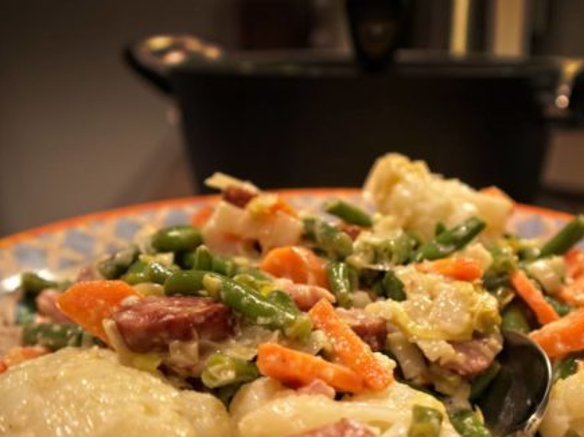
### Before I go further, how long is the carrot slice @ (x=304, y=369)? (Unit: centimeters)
2.8 cm

